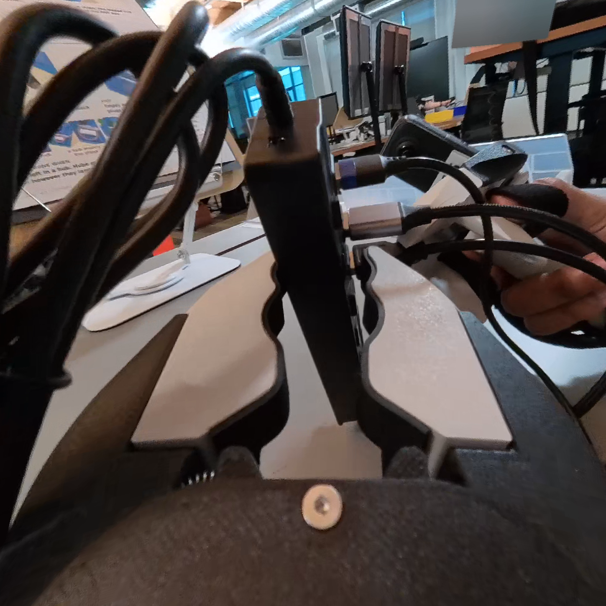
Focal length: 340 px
[INFO] the point at x=152, y=449 depth from viewpoint: 0.066 meters
[INFO] front-most of the point at x=193, y=38, the point at x=218, y=122: The point at x=193, y=38
[INFO] spatial distance the point at x=415, y=143 to the point at x=443, y=125: 3.710 meters
[INFO] depth of the point at x=578, y=529: 0.051 meters
[INFO] the point at x=443, y=125 depth estimate: 3.230 meters
[INFO] the point at x=415, y=143 distance from lens: 0.243 meters
[INFO] sensor-to-point at x=549, y=63 distance: 1.274 meters
[INFO] the point at x=193, y=38 ↔ the point at x=218, y=122 distance: 0.022 meters
